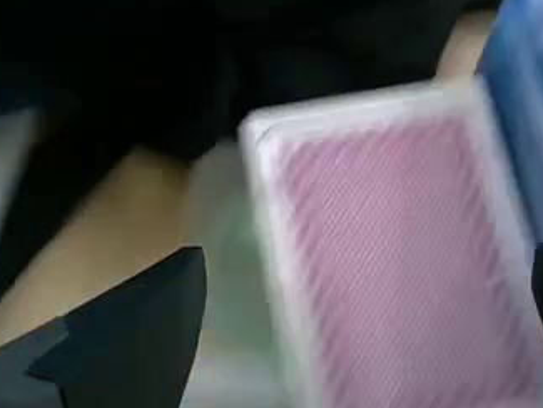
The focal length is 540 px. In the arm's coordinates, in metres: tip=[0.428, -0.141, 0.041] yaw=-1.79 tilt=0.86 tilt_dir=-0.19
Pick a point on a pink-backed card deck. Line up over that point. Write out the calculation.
Pink-backed card deck: at (398, 276)
Going straight down, the gripper lands at: (372, 296)
Gap right in the picture ~ 0.007 m
Gap up in the picture ~ 0.005 m
Picture right, in the arm's axes = (cos(yaw), sin(yaw)) = (cos(-1.79), sin(-1.79)) = (-0.217, -0.976)
Picture up, in the arm's axes = (-sin(yaw), cos(yaw)) = (0.976, -0.217)
Move = gap right * picture right + gap up * picture up = 0.007 * (-0.217, -0.976) + 0.005 * (0.976, -0.217) = (0.003, -0.008) m
New position = tip + move = (0.428, -0.141) + (0.003, -0.008) = (0.431, -0.149) m
Length of the move = sqrt(0.003**2 + (-0.008)**2) = 0.009 m
Lined up before the move (within 0.02 m)? 0.009 < 0.02, so yes
